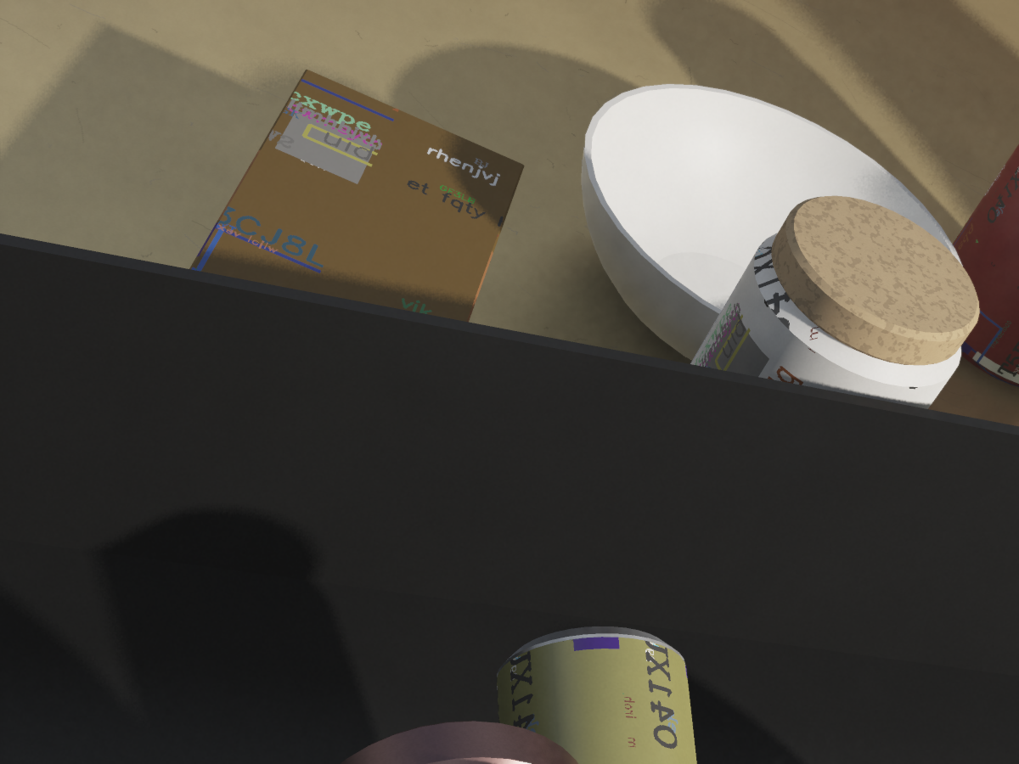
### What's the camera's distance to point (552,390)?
about 0.580 m

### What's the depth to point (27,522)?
about 0.588 m

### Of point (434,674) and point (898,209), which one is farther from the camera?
point (898,209)

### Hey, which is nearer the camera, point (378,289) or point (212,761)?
point (212,761)

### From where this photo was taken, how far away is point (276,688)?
about 0.588 m

